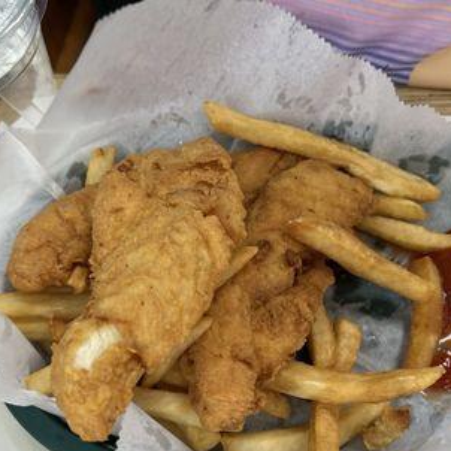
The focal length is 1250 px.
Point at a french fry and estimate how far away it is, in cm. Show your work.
Position in the image: (321, 150)
Endpoints: (205, 108), (438, 194)
Size in the image = √((438 − 205)² + (194 − 108)²) = 248 px
True size ≈ 9.7 cm
Distance = focal length × true size ÷ size in the image = 1250 × 9.7 ÷ 248 = 48.9 cm
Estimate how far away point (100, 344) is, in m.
0.408
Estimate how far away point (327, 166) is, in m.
0.488
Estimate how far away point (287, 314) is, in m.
0.449
